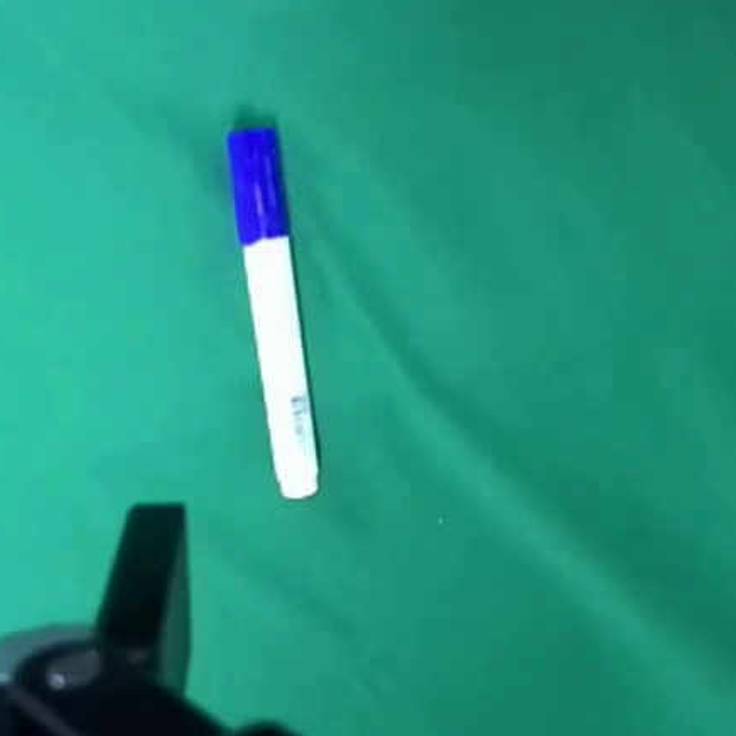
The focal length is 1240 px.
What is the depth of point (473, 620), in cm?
48.2
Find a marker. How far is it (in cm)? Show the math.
Pixel: (255, 146)
Endpoints: (250, 129), (296, 499)
Apparent size = sqrt((296 - 250)^2 + (499 - 129)^2) = 373 px
Actual size ≈ 13.4 cm
Depth = focal length * actual size / apparent size = 1240 * 13.4 / 373 = 44.5 cm
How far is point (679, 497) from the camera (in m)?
0.465
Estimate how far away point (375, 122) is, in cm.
42.2
